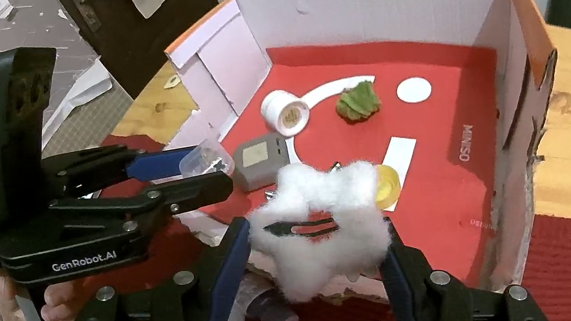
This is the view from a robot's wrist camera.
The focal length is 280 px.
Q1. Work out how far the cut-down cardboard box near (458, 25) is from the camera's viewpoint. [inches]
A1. About 7.7 inches.

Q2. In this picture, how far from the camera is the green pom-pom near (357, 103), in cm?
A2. Maybe 22.2 centimeters.

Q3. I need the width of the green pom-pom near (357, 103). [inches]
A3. Approximately 1.4 inches.

